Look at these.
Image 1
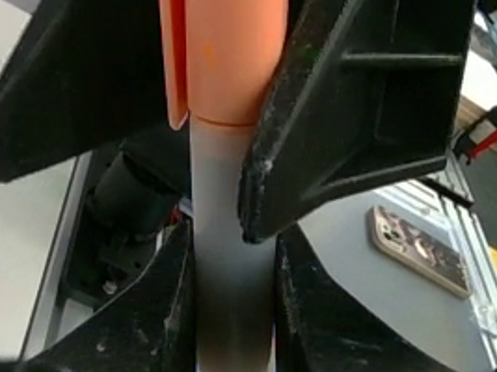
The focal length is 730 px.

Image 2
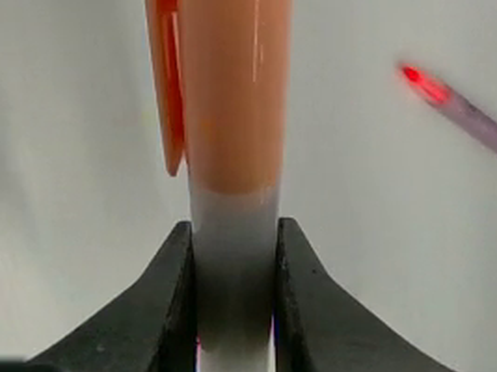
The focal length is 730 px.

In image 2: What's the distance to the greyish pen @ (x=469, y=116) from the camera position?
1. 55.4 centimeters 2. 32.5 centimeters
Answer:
2.
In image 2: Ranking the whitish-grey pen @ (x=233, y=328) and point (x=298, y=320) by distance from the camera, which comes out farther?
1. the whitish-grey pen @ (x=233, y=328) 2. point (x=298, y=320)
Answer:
1.
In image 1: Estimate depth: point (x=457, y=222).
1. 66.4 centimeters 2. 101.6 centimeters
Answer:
2.
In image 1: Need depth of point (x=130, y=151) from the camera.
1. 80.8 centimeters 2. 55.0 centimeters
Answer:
2.
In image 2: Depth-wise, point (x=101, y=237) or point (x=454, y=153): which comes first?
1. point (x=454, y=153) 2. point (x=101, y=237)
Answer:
2.
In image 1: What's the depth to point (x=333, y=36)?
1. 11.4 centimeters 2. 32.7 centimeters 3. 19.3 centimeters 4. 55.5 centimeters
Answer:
1.
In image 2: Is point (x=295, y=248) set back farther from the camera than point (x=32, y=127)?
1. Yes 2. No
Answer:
2.
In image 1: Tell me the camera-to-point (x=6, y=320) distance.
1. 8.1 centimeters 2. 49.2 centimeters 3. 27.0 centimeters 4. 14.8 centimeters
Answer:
2.
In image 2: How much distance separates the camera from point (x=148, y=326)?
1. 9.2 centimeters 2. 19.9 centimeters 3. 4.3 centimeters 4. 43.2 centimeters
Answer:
1.
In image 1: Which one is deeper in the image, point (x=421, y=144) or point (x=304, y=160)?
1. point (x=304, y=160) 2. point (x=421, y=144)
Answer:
2.
